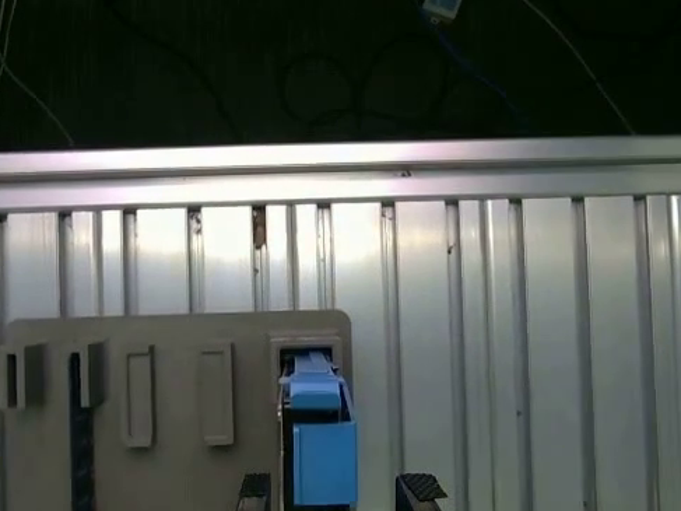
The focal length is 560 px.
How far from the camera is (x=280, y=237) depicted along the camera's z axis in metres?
0.342

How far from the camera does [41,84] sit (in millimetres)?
1144

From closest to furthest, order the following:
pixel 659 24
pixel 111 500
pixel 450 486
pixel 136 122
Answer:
pixel 111 500 < pixel 450 486 < pixel 136 122 < pixel 659 24

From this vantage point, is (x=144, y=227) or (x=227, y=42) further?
(x=227, y=42)

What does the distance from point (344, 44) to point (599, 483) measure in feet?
3.430

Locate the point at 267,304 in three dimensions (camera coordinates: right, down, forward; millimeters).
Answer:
(-45, 30, 339)

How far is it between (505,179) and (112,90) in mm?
1031

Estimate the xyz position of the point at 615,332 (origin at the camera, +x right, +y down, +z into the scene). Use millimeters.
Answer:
(172, 49, 357)

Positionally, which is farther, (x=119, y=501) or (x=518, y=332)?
(x=518, y=332)

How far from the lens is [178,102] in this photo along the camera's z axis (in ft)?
3.802

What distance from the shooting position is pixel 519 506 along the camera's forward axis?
1.124ft

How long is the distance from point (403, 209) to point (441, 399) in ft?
0.393

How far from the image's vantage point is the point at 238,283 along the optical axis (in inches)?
13.30

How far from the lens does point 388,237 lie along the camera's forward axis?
0.352m

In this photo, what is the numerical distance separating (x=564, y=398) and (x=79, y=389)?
0.291 m

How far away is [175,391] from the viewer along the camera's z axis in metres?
0.320

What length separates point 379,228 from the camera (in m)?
0.349

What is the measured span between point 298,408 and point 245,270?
0.173 m

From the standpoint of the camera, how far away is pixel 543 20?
124.4 centimetres

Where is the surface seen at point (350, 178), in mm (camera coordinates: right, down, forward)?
(6, -47, 349)

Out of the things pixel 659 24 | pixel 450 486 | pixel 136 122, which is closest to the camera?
pixel 450 486

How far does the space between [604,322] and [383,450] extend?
160mm
